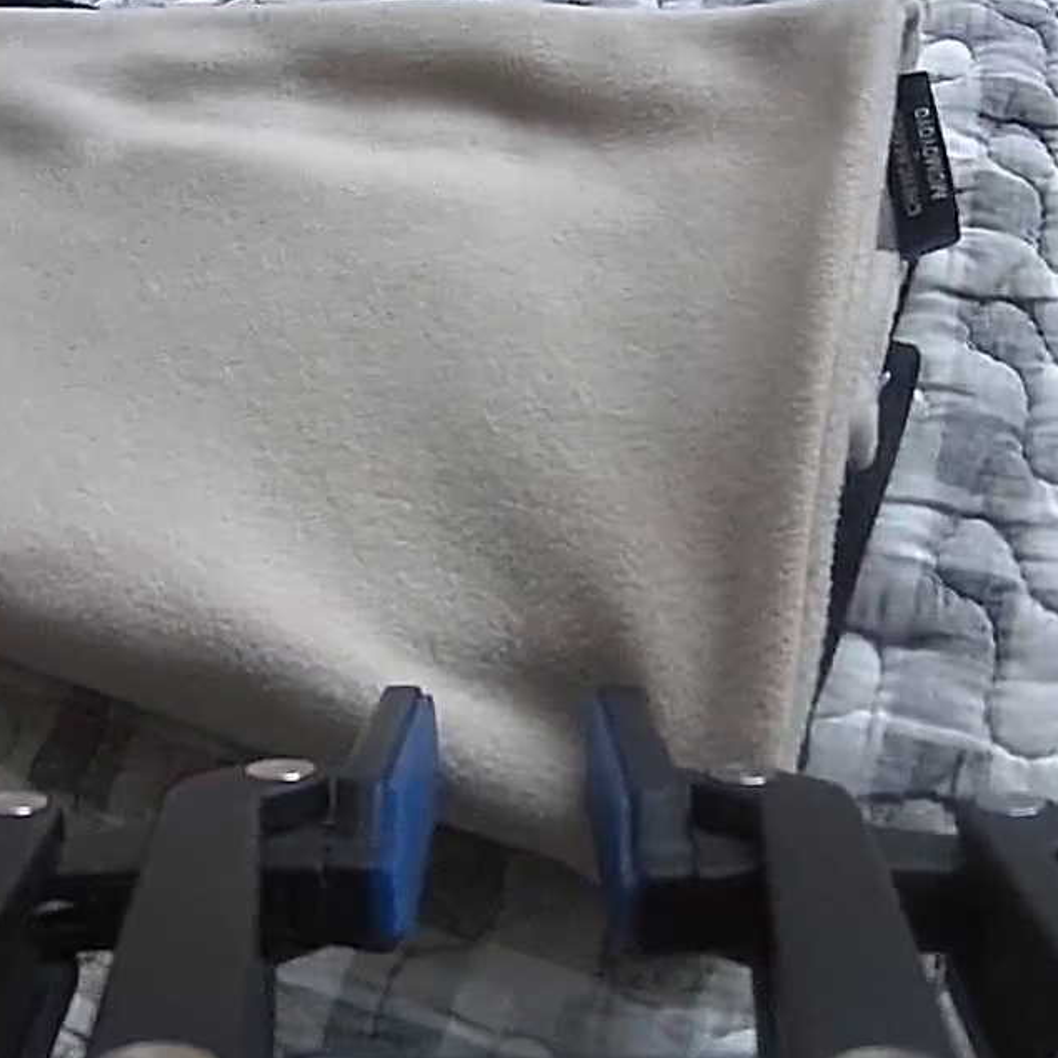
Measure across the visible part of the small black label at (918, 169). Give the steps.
Actual size ~ 3.2 cm
Opposite edges: (903, 77), (931, 250)
Apparent size = sqrt((931 - 903)**2 + (250 - 77)**2) = 175 px
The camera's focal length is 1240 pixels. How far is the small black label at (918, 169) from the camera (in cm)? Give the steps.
Depth = focal length * actual size / apparent size = 1240 * 3.2 / 175 = 22.7 cm
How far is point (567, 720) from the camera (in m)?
0.166
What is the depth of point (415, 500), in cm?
19.2
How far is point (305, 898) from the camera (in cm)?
9.0
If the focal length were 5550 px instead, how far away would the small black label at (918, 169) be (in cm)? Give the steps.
Depth = focal length * actual size / apparent size = 5550 * 3.2 / 175 = 101.5 cm
